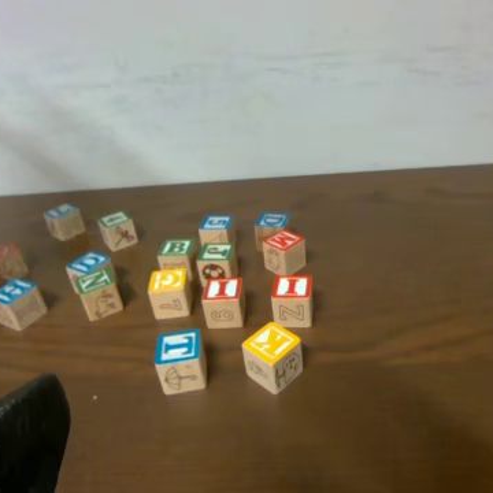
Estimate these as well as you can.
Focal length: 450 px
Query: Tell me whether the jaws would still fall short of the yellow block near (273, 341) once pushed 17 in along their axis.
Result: No
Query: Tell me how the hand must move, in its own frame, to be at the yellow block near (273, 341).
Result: 0.3 in left, 4.6 in down, 7.0 in forward
